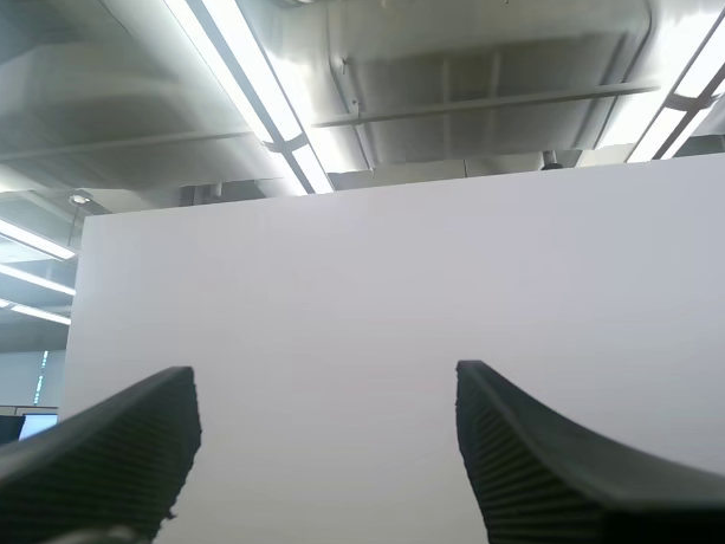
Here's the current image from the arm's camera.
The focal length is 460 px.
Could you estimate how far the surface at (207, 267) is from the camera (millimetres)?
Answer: 605 millimetres
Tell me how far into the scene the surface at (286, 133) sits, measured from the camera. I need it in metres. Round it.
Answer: 2.24 metres
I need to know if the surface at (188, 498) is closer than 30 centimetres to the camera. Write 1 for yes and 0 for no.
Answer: 0
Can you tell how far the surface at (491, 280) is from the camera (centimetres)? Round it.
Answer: 52 centimetres
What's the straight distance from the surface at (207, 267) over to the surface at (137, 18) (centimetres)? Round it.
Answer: 198 centimetres
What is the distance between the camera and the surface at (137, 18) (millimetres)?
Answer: 2036 millimetres
